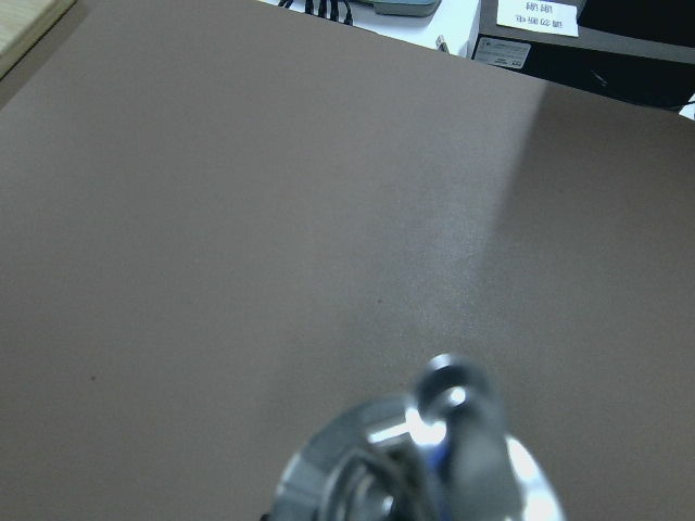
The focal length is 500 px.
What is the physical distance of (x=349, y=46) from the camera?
42.3 cm

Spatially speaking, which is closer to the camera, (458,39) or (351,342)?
(351,342)

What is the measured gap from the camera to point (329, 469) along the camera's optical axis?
24.3 centimetres

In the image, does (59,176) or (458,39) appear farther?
(458,39)

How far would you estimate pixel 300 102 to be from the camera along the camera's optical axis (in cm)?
39.1

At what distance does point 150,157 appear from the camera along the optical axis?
36.3cm

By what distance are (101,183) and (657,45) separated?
51.8cm

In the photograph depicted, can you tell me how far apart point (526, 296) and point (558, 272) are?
0.096ft

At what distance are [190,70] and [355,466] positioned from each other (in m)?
0.33

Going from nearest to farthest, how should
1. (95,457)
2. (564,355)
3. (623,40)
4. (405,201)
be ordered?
(95,457)
(564,355)
(405,201)
(623,40)

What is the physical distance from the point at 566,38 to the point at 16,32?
19.13 inches

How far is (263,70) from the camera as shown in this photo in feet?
1.34

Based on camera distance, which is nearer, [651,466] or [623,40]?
[651,466]

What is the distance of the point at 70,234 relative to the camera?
331 mm

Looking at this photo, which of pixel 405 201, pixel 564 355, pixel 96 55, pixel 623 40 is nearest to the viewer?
pixel 564 355

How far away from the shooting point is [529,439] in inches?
10.82

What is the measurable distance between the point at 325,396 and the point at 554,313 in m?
0.15

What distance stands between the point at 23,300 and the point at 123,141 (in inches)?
5.20

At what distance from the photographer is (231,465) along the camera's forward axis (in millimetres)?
266

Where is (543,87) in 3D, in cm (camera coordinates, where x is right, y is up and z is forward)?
(15.6, 13.8, 40.3)

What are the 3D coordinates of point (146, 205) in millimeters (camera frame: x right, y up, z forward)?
(-139, 36, 343)

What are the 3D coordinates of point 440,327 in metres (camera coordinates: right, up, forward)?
(0.056, -0.042, 0.305)

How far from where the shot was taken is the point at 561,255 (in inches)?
13.00
